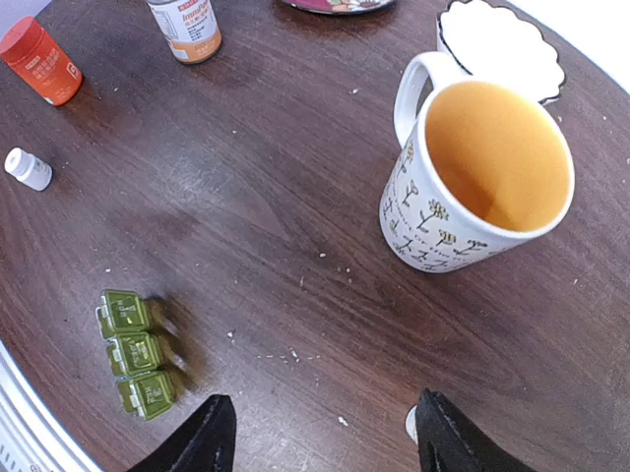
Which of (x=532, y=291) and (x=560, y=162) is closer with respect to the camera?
(x=560, y=162)

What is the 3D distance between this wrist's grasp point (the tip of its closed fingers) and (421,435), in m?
0.033

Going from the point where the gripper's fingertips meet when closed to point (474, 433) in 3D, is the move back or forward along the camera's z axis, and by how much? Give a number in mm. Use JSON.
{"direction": "back", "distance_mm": 27}

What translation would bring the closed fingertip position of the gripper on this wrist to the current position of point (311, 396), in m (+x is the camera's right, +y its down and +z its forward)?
(-0.008, 0.063, 0.129)

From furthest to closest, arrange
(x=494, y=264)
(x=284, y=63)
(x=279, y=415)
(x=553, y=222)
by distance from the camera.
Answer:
(x=284, y=63), (x=494, y=264), (x=279, y=415), (x=553, y=222)

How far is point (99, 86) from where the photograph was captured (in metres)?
0.293

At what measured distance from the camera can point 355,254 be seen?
9.70 inches

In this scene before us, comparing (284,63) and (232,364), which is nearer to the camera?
(232,364)

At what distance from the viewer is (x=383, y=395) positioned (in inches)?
8.68

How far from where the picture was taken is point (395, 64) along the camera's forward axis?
29.1 centimetres

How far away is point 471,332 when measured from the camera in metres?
0.230

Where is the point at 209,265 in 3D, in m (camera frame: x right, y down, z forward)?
(-0.084, 0.024, 0.245)

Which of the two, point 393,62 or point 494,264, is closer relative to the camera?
point 494,264

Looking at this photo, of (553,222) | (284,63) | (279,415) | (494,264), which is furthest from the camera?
(284,63)

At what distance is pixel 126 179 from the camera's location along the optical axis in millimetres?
264

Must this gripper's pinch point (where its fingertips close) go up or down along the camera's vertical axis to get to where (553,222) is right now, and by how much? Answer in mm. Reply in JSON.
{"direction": "up", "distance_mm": 59}

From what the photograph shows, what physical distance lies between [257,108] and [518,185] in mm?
218

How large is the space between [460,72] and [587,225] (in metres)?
0.215

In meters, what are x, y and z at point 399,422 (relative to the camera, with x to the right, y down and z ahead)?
(0.058, 0.139, 0.215)

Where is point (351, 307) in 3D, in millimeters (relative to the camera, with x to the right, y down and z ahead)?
(23, 53, 237)

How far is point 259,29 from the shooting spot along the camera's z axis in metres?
0.305

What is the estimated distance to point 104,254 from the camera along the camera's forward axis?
247mm

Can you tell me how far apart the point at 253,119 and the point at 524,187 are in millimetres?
219

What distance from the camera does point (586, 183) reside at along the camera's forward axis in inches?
10.29

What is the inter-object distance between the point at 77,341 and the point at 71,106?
25.6 cm

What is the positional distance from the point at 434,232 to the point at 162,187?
21.8cm

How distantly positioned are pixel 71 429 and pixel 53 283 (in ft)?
0.448
